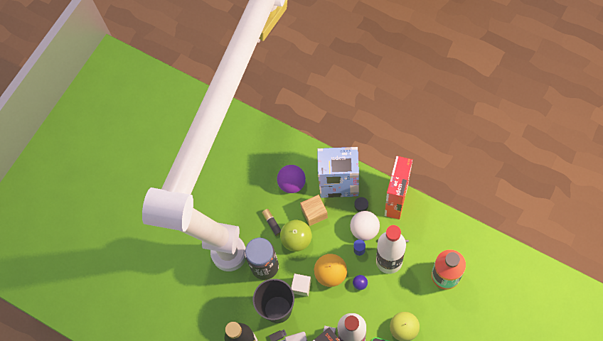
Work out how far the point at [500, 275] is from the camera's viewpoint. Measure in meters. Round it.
2.0
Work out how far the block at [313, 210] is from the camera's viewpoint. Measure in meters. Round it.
2.0
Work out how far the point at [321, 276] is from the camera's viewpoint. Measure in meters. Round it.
1.9
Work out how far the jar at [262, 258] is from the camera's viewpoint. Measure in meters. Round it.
1.9
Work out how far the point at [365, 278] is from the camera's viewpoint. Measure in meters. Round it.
1.9
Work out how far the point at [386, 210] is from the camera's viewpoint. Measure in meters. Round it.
2.0
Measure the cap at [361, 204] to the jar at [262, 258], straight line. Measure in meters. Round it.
0.3
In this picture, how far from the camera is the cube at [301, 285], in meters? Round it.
1.9
